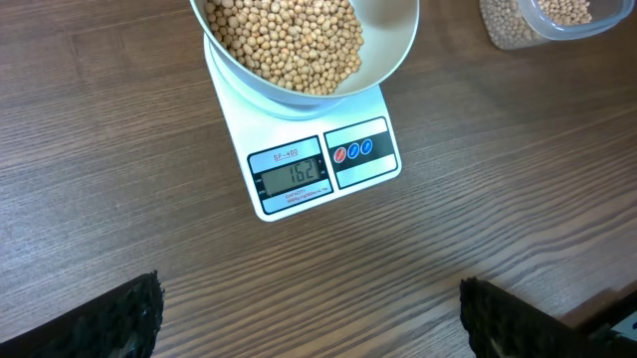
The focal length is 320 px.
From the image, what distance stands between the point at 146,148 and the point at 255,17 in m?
0.142

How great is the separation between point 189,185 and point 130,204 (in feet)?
0.159

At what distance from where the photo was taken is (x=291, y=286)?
29.7 cm

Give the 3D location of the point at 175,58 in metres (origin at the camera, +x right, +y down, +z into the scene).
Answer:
(-0.131, -0.110, 0.290)

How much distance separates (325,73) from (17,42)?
249 mm

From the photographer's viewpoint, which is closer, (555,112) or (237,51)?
(237,51)

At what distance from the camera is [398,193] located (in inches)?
13.31

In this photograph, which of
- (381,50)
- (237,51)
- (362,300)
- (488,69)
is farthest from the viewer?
(488,69)

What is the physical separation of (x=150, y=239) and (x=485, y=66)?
0.409 metres

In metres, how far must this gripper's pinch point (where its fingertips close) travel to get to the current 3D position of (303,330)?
0.227

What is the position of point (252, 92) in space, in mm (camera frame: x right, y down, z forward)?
(-56, -71, 265)

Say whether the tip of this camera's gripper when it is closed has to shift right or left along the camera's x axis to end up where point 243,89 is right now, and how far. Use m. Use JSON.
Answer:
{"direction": "left", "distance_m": 0.062}

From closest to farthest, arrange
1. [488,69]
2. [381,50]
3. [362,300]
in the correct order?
[381,50], [362,300], [488,69]

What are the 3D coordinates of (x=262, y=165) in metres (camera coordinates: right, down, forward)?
(-0.050, -0.012, 0.281)

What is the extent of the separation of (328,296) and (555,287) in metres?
0.286

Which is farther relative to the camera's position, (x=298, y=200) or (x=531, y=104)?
(x=531, y=104)

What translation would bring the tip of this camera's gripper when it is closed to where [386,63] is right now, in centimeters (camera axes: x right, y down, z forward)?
(5.2, -12.4, 15.3)

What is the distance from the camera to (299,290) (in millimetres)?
299

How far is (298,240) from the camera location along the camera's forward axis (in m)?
0.304

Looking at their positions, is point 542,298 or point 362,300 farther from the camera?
point 542,298

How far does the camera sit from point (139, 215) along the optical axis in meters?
0.269

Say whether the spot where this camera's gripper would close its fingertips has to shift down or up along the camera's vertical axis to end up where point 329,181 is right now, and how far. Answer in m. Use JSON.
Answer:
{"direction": "up", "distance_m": 0.032}

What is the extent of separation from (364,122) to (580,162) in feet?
1.041

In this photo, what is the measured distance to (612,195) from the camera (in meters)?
0.427

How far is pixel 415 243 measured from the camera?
1.107 feet

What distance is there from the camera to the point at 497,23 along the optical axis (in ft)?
1.223

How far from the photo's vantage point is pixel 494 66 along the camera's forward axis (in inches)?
15.51
